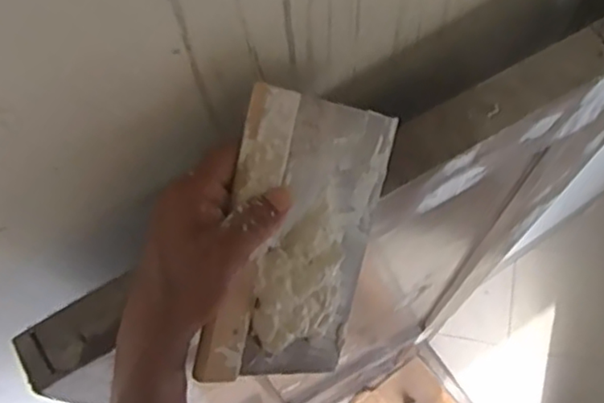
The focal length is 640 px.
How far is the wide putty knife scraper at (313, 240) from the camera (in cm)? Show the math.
Edge pixels: (304, 94), (234, 381)
Physical size ~ 20.2 cm
Size in the image = sqrt((304 - 234)**2 + (381 - 94)**2) = 295 px
Depth = focal length * physical size / size in the image = 640 * 20.2 / 295 = 43.8 cm
